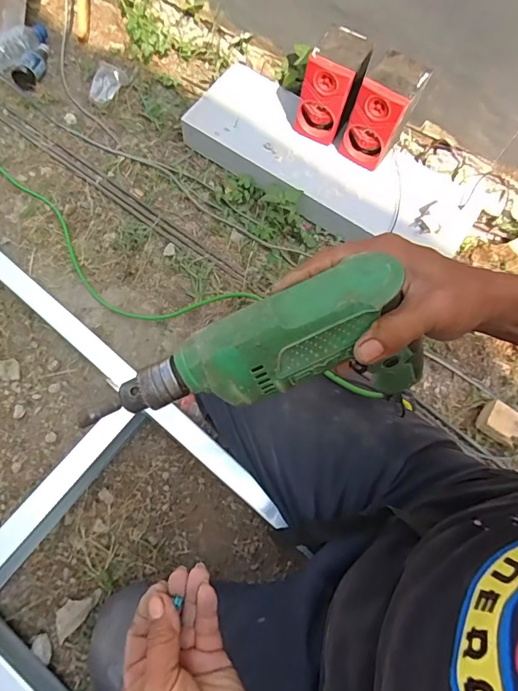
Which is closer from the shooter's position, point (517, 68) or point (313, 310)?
point (313, 310)

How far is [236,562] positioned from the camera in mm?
741

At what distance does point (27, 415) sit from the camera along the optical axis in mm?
772

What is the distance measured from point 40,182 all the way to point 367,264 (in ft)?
2.768

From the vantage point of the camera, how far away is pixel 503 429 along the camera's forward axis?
0.790 m

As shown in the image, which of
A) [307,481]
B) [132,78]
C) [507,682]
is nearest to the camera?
[507,682]

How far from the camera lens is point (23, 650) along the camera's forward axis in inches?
25.70

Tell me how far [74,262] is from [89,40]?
2.054ft

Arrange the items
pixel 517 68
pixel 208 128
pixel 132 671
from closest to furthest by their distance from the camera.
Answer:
1. pixel 132 671
2. pixel 517 68
3. pixel 208 128

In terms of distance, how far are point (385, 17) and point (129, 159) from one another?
55.1 centimetres

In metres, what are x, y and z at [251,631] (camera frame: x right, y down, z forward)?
(-0.009, 0.306, 0.508)

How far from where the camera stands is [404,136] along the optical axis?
91.0 centimetres

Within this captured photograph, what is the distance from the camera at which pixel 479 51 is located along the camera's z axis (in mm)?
743

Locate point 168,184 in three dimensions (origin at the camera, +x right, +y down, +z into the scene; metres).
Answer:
(-0.192, -0.340, 0.913)

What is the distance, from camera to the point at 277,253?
2.875 feet

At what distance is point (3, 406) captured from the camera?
77.0cm

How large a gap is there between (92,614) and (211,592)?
1.441 ft

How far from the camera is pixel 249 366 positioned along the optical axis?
307mm

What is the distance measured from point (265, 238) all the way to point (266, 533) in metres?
0.530

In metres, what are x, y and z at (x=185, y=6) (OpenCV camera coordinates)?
(-0.165, -0.766, 0.948)

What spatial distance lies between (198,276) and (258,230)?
153mm

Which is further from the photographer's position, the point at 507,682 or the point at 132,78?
the point at 132,78

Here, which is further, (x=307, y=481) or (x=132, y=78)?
(x=132, y=78)
